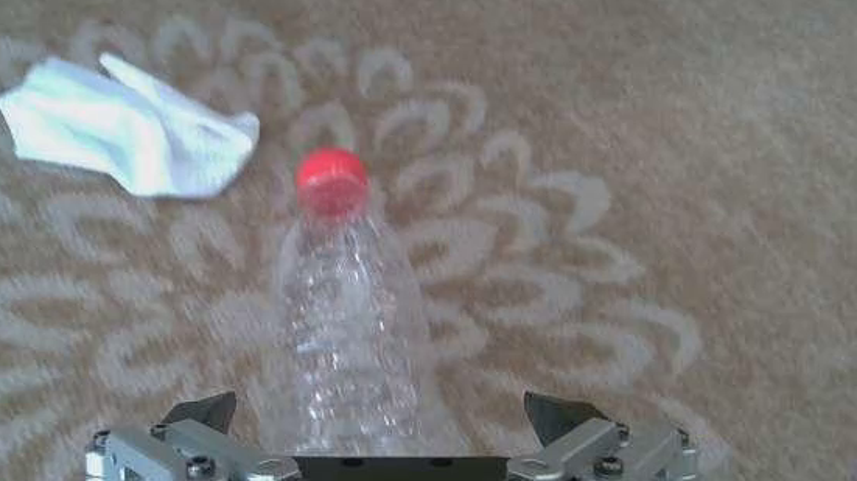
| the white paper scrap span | 11.4 centimetres. |
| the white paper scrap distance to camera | 28.3 centimetres. |
